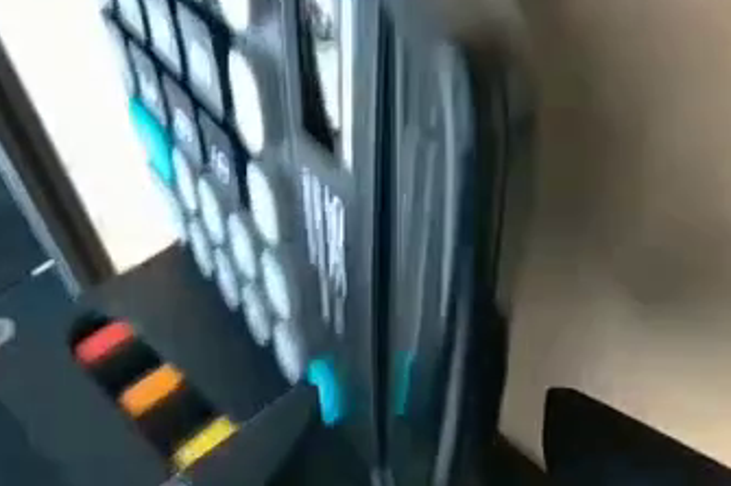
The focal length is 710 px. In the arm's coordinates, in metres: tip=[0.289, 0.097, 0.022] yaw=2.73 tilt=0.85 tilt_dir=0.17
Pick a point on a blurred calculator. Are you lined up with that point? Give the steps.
Blurred calculator: at (369, 271)
Spot straight below the gripper: (439, 419)
Error right in the picture ≈ -0.014 m
Error up in the picture ≈ 0.024 m
Picture right, in the arm's axes = (cos(yaw), sin(yaw)) = (cos(2.73), sin(2.73)) = (-0.916, 0.400)
Picture up, in the arm's axes = (-sin(yaw), cos(yaw)) = (-0.400, -0.916)
Move = error right · picture right + error up · picture up = -0.014 · (-0.916, 0.400) + 0.024 · (-0.400, -0.916) = (0.003, -0.028) m
New position = tip + move = (0.289, 0.097) + (0.003, -0.028) = (0.292, 0.069) m
Length of the move = √(0.003² + (-0.028)²) = 0.028 m
Lined up (within 0.02 m)? 0.028 ≥ 0.02, so no
